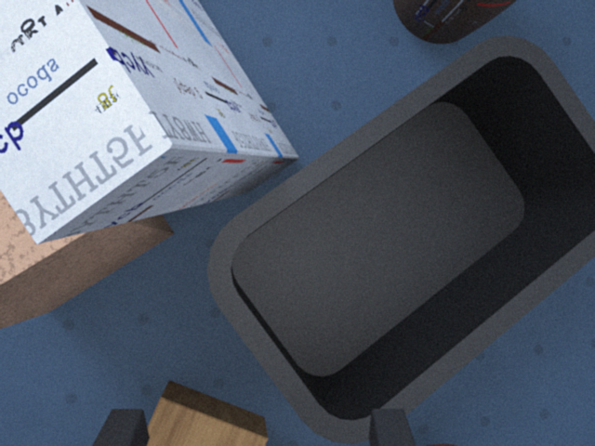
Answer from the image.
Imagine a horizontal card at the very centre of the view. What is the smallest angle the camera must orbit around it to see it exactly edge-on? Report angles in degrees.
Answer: 82 degrees.
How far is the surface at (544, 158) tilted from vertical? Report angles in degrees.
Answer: 0 degrees.
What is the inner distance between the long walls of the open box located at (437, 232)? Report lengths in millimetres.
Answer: 69 millimeters.
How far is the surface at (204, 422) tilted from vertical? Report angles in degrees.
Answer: 90 degrees.
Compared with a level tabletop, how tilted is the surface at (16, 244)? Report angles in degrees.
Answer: 0 degrees.
